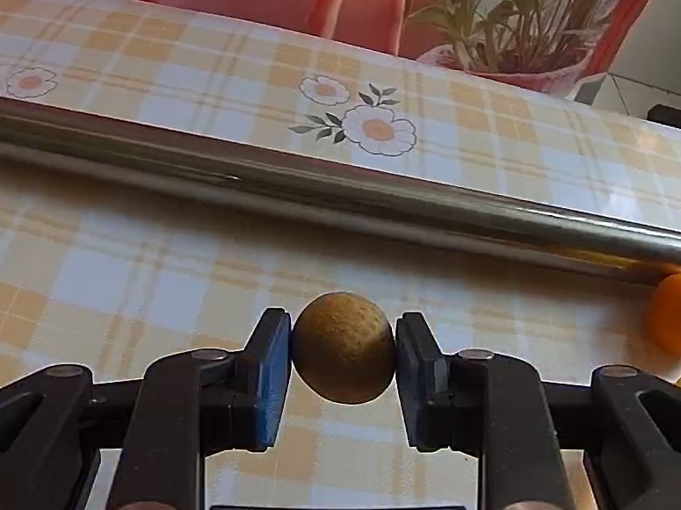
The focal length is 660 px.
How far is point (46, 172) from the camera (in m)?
0.268
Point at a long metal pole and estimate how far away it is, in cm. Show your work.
Position in the image: (217, 172)
Edges: (346, 229), (358, 167)
Size in the image = √((358 − 346)² + (229 − 167)²) = 63 px
Real size ≈ 2.5 cm
Distance from the camera = focal length × real size / size in the image = 660 × 2.5 / 63 = 26.2 cm
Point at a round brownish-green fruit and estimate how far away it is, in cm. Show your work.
Position in the image: (344, 346)
Edges: (343, 292), (343, 403)
Size in the image = 403 − 292 = 111 px
Real size ≈ 2.4 cm
Distance from the camera = focal length × real size / size in the image = 660 × 2.4 / 111 = 14.3 cm
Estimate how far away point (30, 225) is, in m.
0.247
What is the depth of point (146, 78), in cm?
33.3
